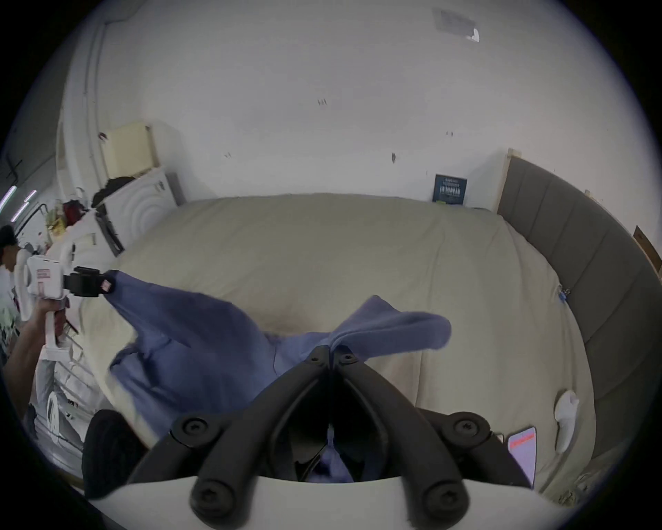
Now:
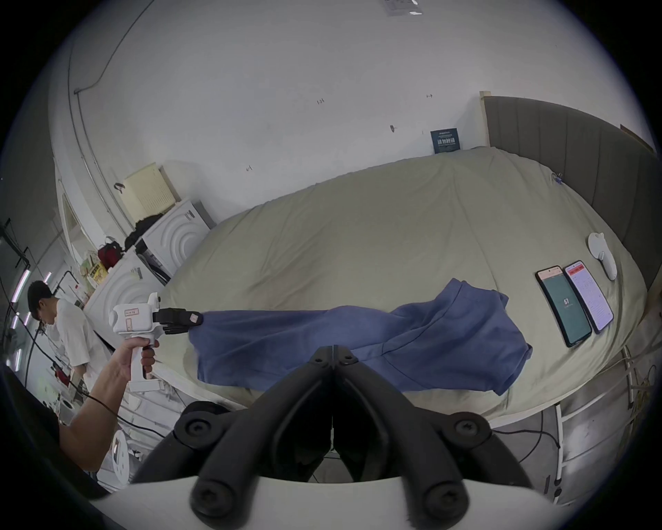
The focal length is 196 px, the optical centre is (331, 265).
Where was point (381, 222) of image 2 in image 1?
[317, 293]
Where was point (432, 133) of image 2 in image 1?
[438, 176]
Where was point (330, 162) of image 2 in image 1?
[313, 175]
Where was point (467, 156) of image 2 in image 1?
[467, 216]
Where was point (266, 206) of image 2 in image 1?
[231, 203]
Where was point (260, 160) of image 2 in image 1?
[241, 150]
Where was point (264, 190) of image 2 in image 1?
[238, 183]
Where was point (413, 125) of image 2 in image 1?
[419, 161]
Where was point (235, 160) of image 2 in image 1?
[218, 141]
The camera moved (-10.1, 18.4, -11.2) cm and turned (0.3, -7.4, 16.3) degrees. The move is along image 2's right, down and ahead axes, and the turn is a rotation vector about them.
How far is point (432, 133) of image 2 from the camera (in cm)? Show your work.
In image 1: (438, 176)
Lens distortion: too large to triangulate
Estimated depth ≈ 87.5 cm
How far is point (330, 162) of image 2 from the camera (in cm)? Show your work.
In image 1: (313, 175)
Lens distortion: too large to triangulate
Estimated depth ≈ 111.5 cm
